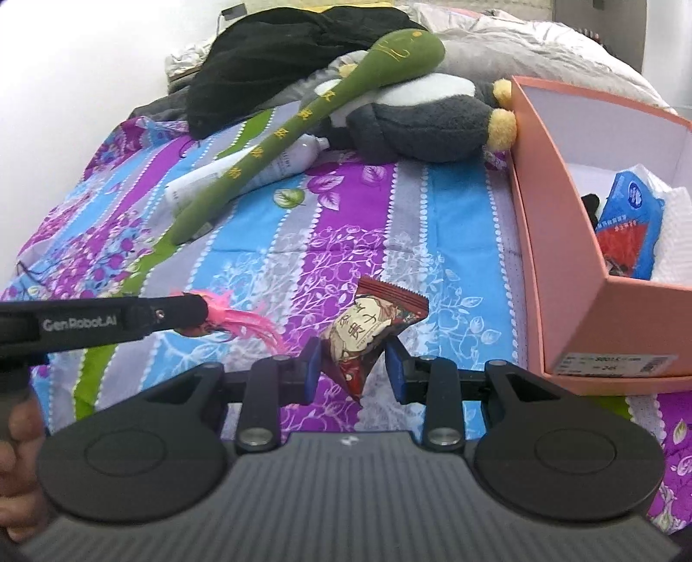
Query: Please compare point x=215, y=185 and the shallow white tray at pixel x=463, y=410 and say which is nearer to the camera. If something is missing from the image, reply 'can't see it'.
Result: can't see it
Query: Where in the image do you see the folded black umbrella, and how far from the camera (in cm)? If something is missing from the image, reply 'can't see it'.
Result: can't see it
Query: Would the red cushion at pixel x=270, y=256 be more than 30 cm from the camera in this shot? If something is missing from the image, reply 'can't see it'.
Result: can't see it
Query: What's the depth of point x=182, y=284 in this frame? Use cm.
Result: ~31.0 cm
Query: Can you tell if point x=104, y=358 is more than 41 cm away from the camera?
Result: No
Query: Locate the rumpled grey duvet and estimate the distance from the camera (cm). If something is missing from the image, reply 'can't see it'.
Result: x=510, y=47, 50.8 cm
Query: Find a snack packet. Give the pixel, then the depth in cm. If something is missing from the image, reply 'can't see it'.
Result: x=368, y=333, 13.6 cm
